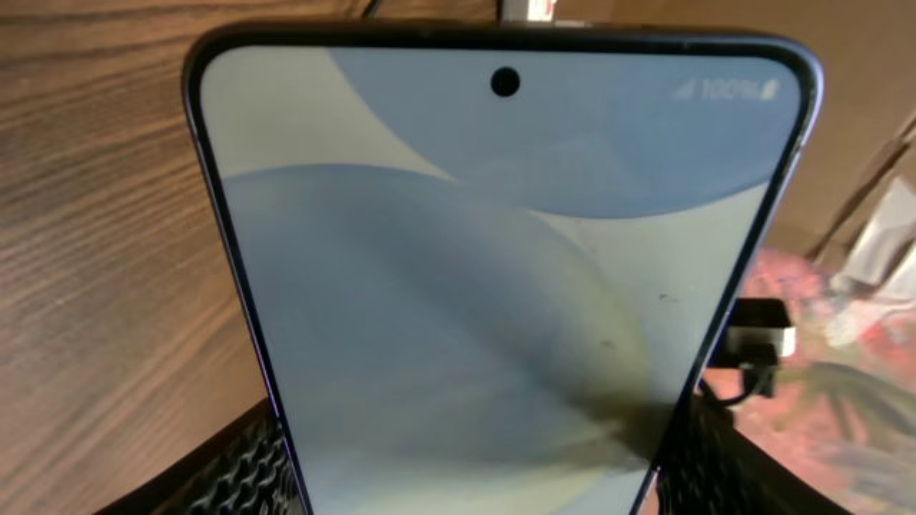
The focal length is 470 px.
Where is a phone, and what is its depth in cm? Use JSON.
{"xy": [497, 188], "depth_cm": 6.1}
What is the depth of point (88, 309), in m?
0.166
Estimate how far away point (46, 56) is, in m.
0.127
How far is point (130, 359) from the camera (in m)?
0.191
